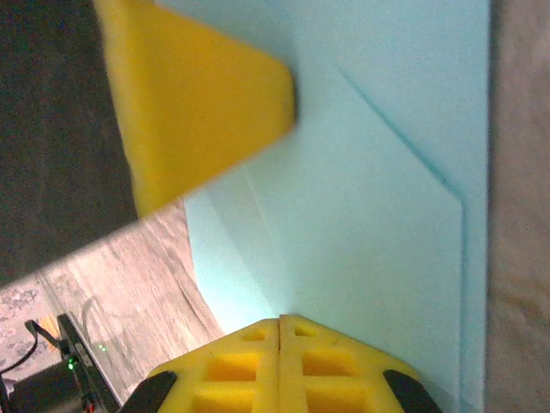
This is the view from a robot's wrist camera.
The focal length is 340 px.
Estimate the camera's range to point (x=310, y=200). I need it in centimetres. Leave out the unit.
8.0
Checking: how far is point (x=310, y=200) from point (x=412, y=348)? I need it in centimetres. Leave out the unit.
3.8
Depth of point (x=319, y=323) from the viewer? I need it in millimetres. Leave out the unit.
87
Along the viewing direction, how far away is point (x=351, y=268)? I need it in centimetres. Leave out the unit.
7.5
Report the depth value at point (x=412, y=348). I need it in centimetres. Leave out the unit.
6.8
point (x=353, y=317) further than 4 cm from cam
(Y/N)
Y.
